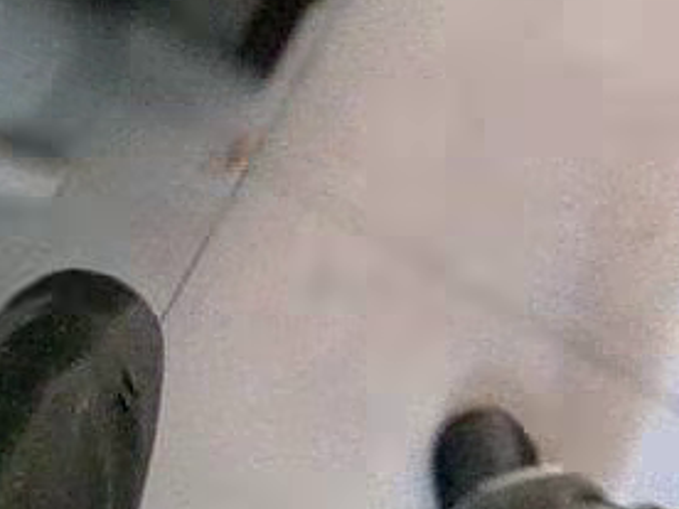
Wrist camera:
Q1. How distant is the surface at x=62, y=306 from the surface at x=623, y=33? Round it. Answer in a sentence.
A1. Going straight from the surface at x=623, y=33 to the surface at x=62, y=306 covers 59 cm.

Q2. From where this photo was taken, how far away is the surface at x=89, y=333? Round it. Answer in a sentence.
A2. The z-distance from the camera to the surface at x=89, y=333 is 9 cm.

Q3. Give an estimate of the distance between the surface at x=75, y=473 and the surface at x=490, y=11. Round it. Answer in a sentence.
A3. Going straight from the surface at x=75, y=473 to the surface at x=490, y=11 covers 60 cm.

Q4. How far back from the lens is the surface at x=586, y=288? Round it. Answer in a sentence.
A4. From the lens, the surface at x=586, y=288 is about 62 cm away.

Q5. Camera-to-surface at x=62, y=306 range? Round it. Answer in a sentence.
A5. Seen from the camera, the surface at x=62, y=306 lies at a depth of 9 cm.

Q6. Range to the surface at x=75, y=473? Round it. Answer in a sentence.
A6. Seen from the camera, the surface at x=75, y=473 lies at a depth of 7 cm.

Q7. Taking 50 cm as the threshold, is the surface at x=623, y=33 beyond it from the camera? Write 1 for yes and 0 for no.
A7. 1

